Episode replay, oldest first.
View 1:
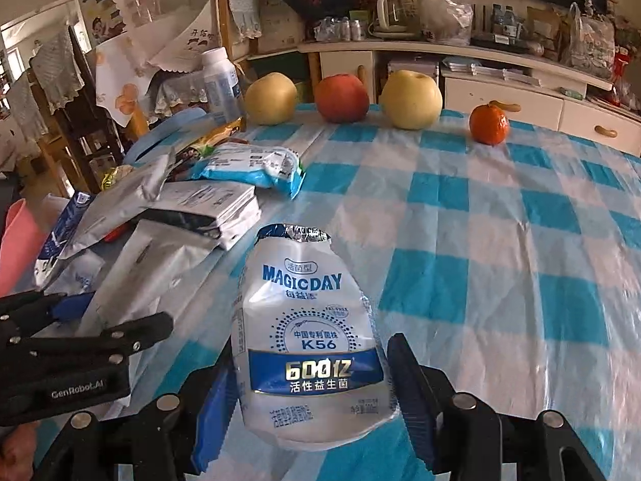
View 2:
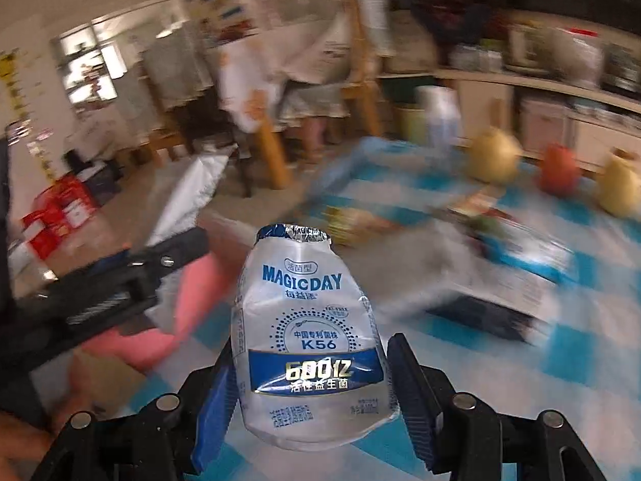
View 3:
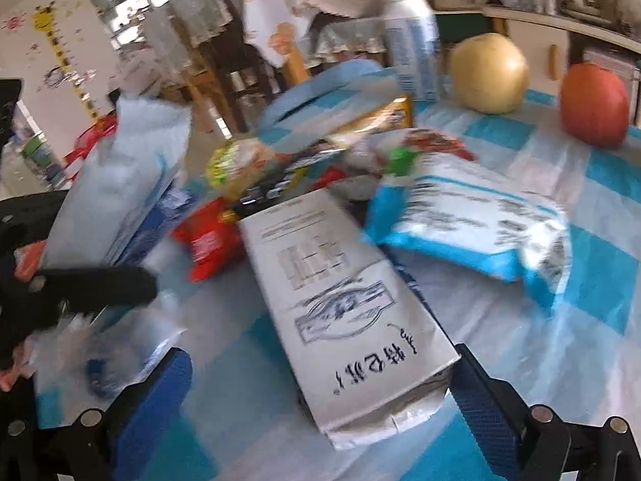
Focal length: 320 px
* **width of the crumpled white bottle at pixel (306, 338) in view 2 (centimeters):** 5.2
